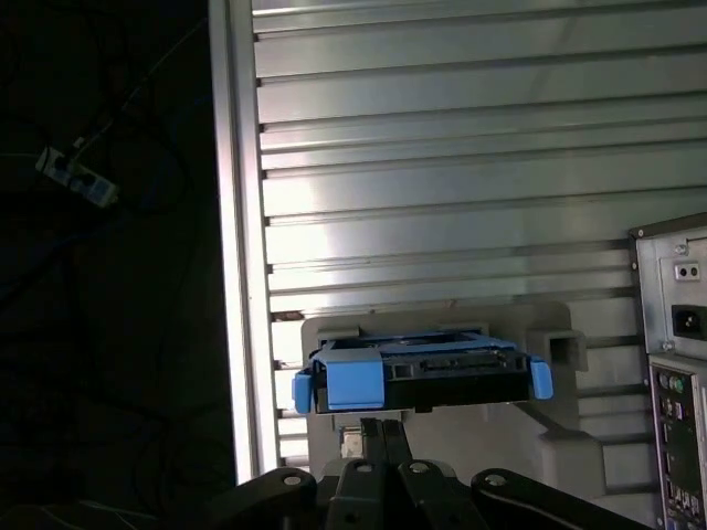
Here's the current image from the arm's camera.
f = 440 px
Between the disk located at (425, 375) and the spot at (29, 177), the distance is 140 centimetres.
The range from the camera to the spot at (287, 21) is 37 centimetres.
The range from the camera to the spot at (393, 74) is 37 centimetres.
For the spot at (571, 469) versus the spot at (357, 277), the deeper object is the spot at (357, 277).
